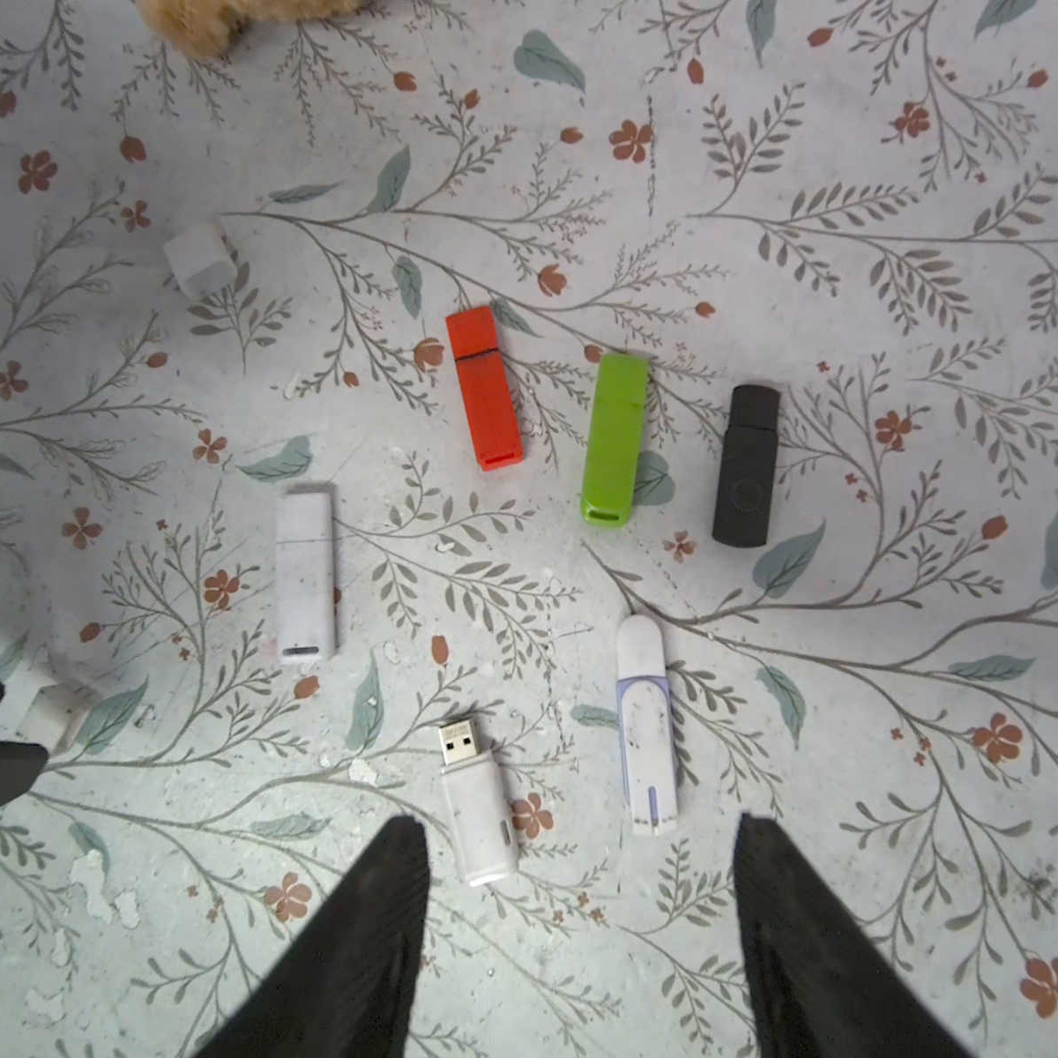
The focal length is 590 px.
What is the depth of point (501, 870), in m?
0.199
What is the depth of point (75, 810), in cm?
21.1
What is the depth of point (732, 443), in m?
0.211
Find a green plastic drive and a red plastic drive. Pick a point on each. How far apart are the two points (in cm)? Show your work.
Green plastic drive: pixel (619, 394), depth: about 21.3 cm
Red plastic drive: pixel (484, 383), depth: about 21.6 cm
Offset in the image plane: about 4.9 cm
Depth offset = 21.6 - 21.3 = 0.3 cm
Total distance = sqrt(offset in the image plane^2 + depth offset^2) = sqrt(4.9^2 + 0.3^2) = 4.9 cm
